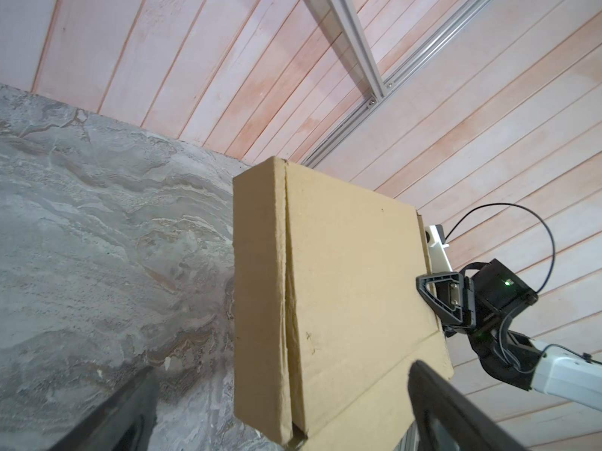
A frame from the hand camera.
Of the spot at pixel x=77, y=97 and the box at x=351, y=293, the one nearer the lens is the box at x=351, y=293.
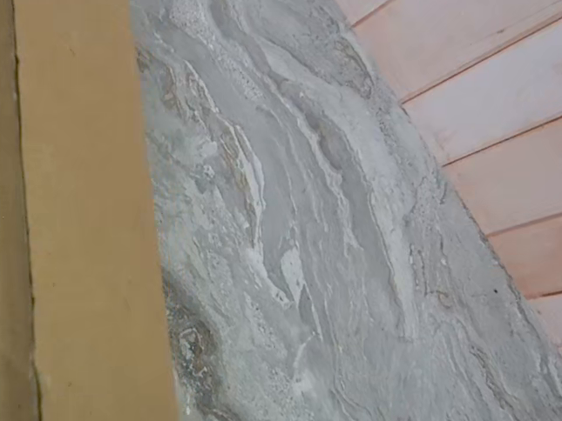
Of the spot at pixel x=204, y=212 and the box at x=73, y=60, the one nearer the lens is the box at x=73, y=60.
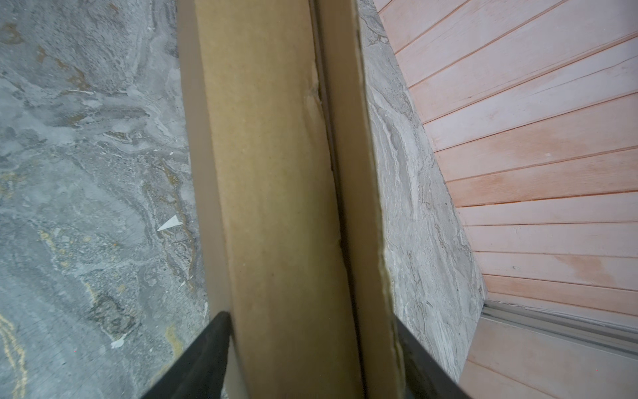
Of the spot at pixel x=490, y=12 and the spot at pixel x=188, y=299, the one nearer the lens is the spot at pixel x=188, y=299.
